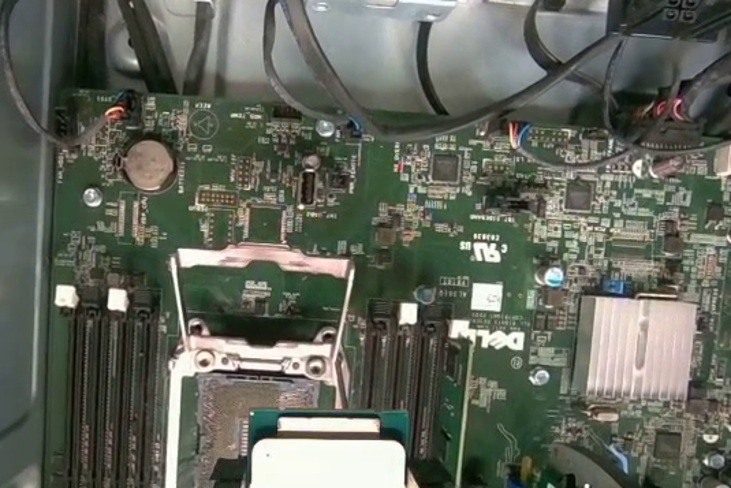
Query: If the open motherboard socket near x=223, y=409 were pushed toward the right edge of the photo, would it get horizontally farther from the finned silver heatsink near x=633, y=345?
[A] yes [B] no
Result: B
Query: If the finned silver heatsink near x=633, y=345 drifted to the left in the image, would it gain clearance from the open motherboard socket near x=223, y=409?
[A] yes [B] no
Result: B
